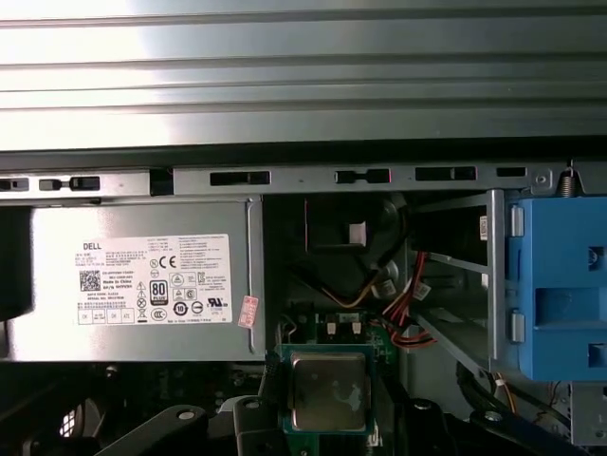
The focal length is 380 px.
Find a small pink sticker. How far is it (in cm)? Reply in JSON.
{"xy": [249, 303], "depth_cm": 18.0}
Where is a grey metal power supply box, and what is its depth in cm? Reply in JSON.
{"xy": [144, 280], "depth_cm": 18.1}
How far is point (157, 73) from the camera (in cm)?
33.6
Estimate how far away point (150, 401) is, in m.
0.326
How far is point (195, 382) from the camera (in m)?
0.324
